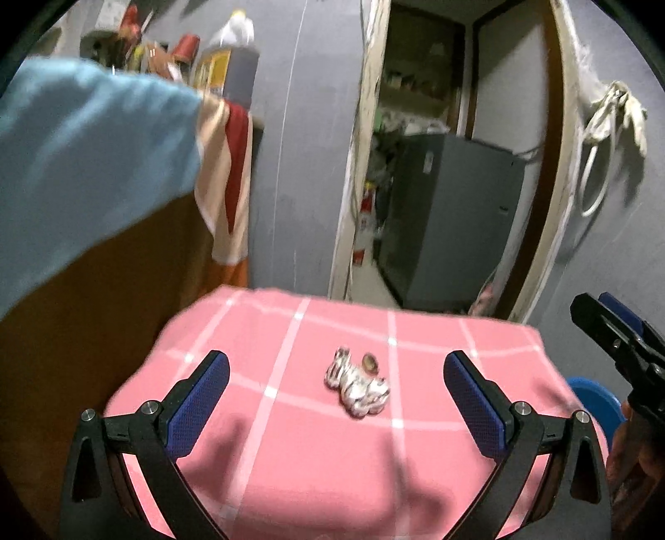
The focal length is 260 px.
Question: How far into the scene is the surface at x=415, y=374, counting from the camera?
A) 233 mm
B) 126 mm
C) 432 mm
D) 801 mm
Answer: A

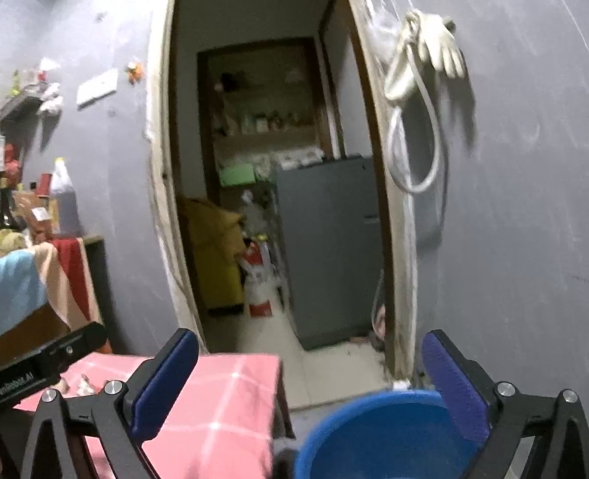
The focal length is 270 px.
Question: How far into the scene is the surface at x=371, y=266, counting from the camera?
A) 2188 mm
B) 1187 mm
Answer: B

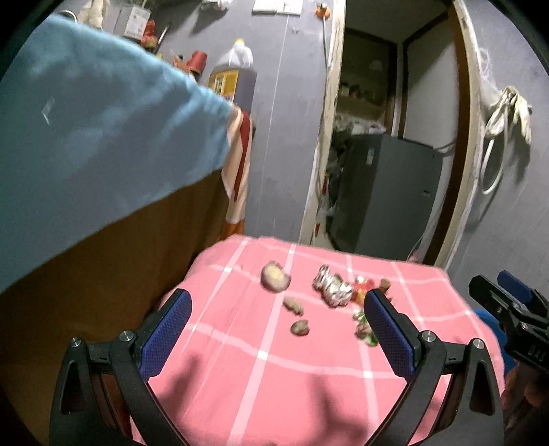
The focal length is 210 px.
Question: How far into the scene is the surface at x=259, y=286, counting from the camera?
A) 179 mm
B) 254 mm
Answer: B

